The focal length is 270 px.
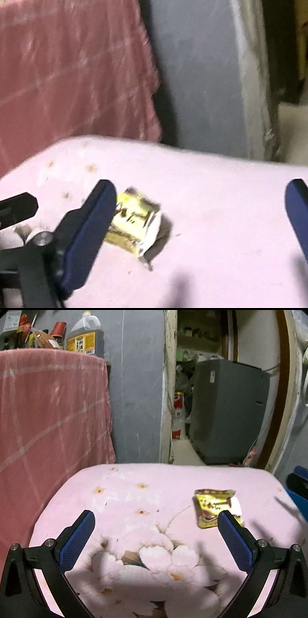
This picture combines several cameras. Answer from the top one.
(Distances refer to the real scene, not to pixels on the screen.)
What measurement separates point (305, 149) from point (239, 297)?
3.356 ft

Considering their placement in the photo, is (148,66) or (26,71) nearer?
(26,71)

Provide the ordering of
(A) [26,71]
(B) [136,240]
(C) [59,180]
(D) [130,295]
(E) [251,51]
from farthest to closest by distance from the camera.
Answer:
(E) [251,51]
(A) [26,71]
(C) [59,180]
(B) [136,240]
(D) [130,295]

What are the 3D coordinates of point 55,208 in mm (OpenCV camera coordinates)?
(-111, 63, 281)

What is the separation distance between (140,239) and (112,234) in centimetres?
3.0

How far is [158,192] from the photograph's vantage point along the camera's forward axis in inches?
10.56

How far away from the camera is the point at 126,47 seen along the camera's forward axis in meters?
0.541

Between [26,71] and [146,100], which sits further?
[146,100]

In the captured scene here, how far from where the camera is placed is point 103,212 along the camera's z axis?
10.4 centimetres

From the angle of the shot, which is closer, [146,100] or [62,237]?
[62,237]

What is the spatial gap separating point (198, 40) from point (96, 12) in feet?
0.848

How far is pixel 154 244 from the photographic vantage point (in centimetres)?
21.2

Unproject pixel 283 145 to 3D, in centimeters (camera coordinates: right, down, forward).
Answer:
(56.2, -2.8, 107.0)

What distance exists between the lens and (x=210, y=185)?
25.6 cm

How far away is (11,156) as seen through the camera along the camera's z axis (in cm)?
39.5

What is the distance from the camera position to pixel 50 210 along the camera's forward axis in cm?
28.0

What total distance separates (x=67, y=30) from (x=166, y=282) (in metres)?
0.421

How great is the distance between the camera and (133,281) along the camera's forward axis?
186mm

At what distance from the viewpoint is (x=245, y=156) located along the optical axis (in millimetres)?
719

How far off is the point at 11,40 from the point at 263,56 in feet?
1.735

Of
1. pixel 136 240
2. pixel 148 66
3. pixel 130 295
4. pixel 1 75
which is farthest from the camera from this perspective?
pixel 148 66

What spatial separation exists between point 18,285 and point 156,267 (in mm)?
135

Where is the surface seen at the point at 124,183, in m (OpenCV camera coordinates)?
(-0.034, 0.033, 0.294)
